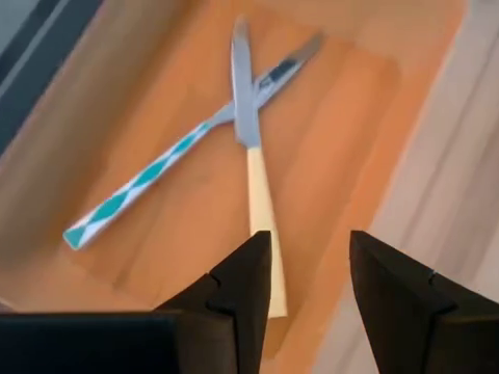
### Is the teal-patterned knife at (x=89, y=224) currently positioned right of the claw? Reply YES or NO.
NO

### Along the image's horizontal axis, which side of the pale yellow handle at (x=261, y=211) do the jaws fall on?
Right

